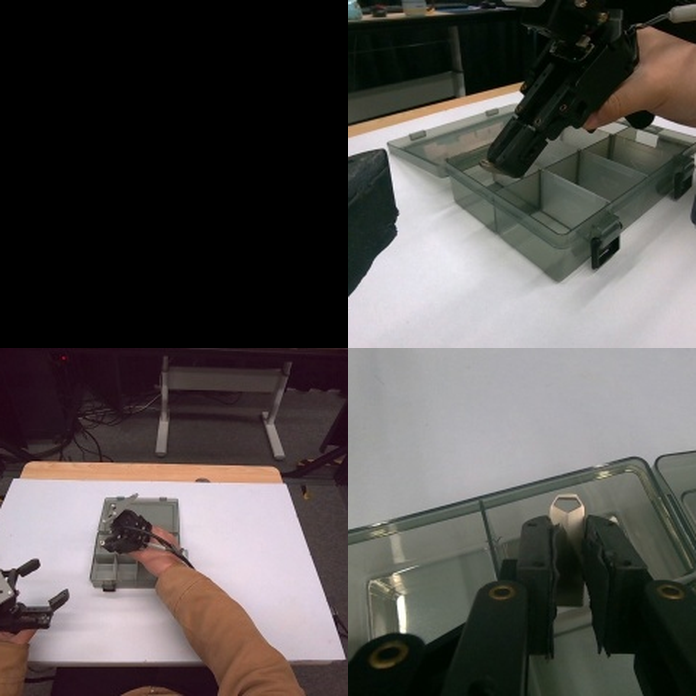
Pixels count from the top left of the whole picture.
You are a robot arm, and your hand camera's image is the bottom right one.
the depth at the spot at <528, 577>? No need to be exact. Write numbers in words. six centimetres
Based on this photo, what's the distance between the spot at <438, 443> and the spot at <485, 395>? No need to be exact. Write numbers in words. four centimetres
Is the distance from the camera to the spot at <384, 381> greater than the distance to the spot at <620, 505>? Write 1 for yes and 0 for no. 1
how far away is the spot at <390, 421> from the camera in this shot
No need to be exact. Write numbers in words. nineteen centimetres
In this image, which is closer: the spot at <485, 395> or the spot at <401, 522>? the spot at <401, 522>
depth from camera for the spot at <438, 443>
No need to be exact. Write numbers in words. eighteen centimetres
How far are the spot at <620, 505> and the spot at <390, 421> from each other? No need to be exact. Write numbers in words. fourteen centimetres
